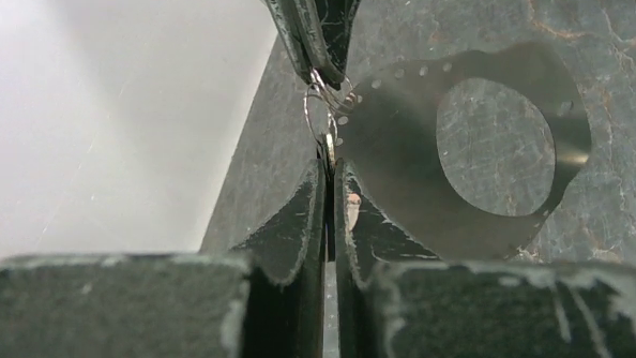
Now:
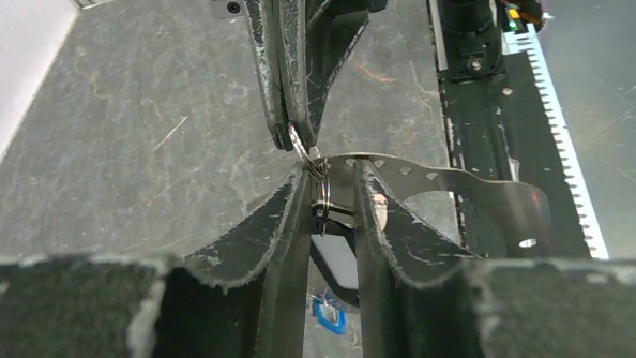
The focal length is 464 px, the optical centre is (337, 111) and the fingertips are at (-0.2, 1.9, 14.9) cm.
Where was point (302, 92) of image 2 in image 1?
[319, 39]
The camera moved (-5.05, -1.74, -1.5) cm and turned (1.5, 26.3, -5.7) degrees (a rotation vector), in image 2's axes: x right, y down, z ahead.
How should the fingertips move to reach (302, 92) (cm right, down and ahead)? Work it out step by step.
In image 1: (319, 39)
Lens distortion: small
With the camera's turn undone = (319, 39) rotated by (-1.5, -26.3, 5.7) degrees = (94, 30)
Shift in x = 94 - 302 = -208 px
Pixels from centre = 94 - 337 = -243 px
Depth = (focal length * move right - pixels from centre * move ahead) / shift = (464 * (-5.05) - (-243) * (-1.5)) / (-208) = (-2343.2 - 364.5) / (-208) = -2707.7 / (-208) = 13.0 cm
Right of the camera = (x - centre x) * depth / focal length = (302 - 337) * 13.0 / 464 = -1.0 cm
Down from the camera = (y - centre y) * depth / focal length = (92 - 111) * 13.0 / 464 = -0.5 cm
Offset = (right, down, depth) - fingertips = (-1.0, -0.5, 13.0) - (-0.2, 1.9, 14.9) = (-0.8, -2.4, -1.9) cm
Between the fingers? no
